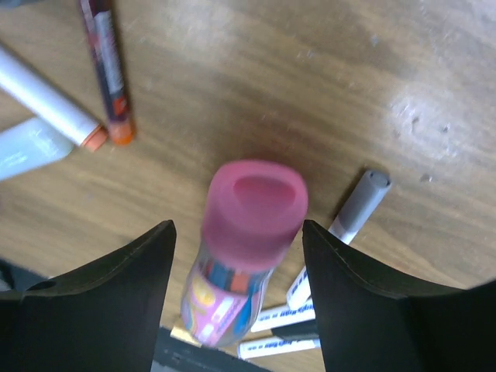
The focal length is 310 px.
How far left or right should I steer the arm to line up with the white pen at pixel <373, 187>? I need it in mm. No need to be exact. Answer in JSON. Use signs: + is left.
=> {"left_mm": -58}
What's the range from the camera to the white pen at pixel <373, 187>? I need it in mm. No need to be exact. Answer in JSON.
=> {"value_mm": 129}
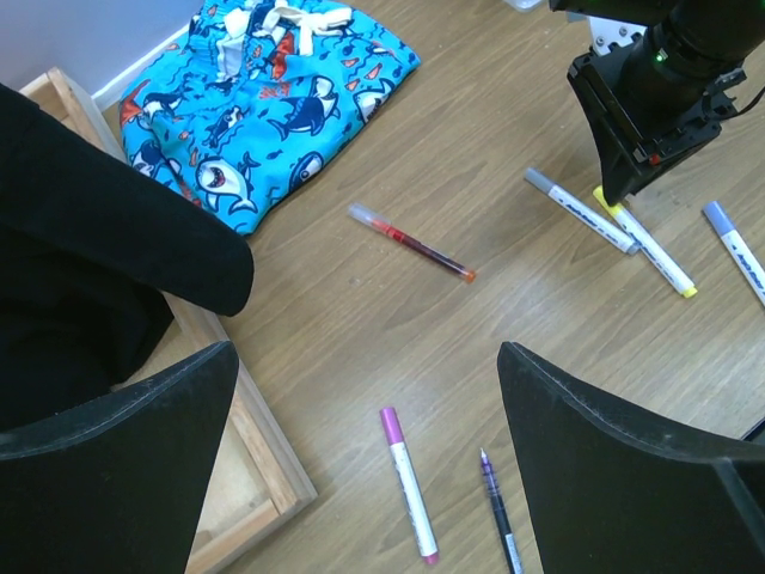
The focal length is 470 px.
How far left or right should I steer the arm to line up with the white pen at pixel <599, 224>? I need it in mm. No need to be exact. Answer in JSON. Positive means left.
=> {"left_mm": -198}
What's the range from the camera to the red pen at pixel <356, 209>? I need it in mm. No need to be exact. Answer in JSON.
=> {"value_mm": 464}
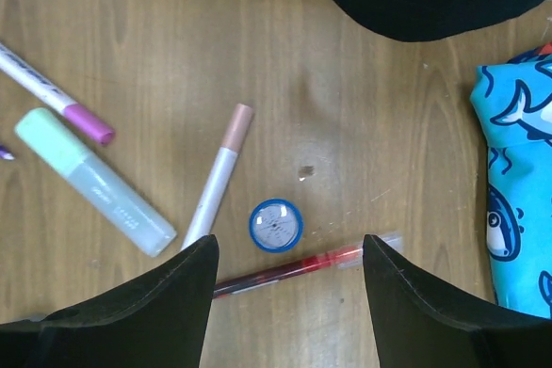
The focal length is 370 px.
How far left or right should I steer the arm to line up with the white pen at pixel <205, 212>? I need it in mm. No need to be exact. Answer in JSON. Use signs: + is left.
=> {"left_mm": 56}
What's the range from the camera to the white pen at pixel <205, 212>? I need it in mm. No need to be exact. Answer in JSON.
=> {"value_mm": 236}
